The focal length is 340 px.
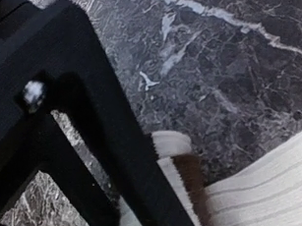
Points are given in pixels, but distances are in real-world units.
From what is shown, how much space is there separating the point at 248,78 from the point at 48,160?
80 mm

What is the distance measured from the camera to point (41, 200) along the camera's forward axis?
17.8 centimetres

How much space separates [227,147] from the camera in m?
0.12

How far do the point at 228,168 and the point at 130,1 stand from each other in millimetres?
144

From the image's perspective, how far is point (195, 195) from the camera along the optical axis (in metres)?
0.11

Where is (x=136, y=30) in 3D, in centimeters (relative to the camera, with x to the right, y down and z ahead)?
(-0.9, -4.8, 19.4)

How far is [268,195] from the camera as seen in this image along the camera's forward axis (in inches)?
3.94

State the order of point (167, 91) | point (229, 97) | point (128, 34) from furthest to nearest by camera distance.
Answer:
point (128, 34) → point (167, 91) → point (229, 97)

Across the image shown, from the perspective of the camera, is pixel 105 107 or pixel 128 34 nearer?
pixel 105 107

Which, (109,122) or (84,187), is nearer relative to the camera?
(109,122)

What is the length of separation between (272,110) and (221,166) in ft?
0.09

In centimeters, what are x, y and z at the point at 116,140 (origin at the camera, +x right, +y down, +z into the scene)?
(-0.8, 0.6, 7.4)

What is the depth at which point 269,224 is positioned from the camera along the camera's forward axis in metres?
0.10

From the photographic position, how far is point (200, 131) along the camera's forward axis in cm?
13.1

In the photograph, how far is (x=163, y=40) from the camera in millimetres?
173

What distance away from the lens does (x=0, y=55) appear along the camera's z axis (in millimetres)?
58

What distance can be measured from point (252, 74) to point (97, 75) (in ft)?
0.25

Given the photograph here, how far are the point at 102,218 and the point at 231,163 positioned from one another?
4.8 centimetres

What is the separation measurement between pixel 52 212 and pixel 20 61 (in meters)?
0.13

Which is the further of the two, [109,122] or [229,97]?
[229,97]

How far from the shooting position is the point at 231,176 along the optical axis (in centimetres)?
11.2

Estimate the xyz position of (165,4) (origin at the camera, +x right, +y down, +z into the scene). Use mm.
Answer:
(8, -63, 188)

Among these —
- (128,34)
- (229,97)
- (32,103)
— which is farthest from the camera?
(128,34)
